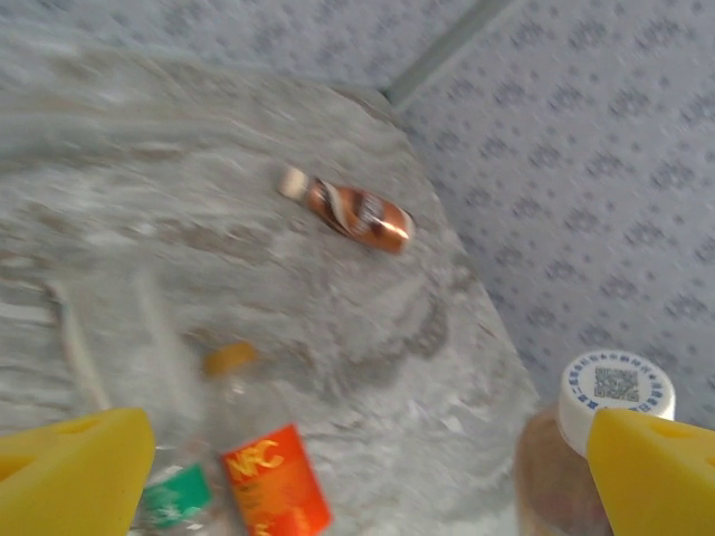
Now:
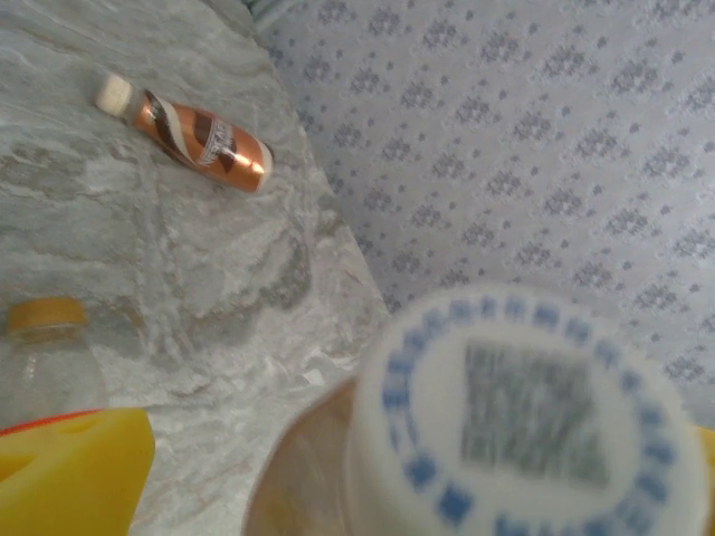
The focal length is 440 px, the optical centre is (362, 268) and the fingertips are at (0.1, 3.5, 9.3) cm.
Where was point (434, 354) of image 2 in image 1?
[584, 370]
